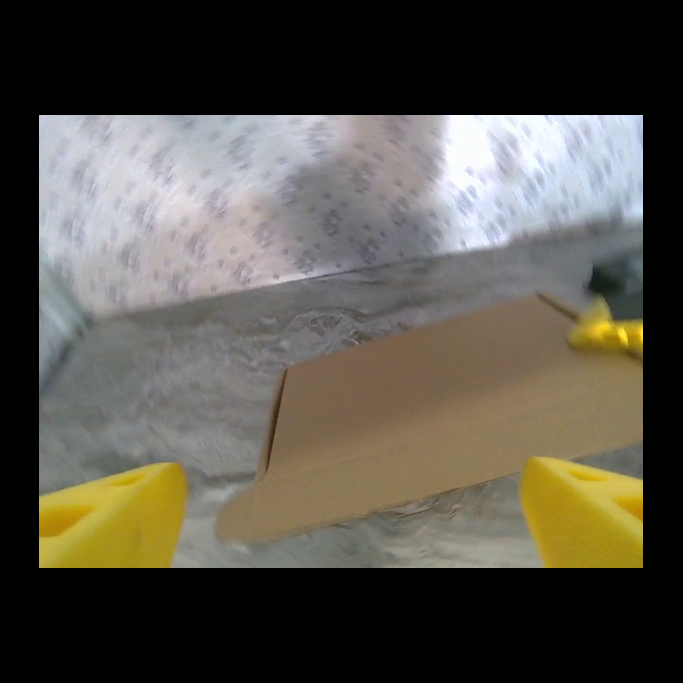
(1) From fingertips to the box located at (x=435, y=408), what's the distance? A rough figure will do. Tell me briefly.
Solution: 20 centimetres away.
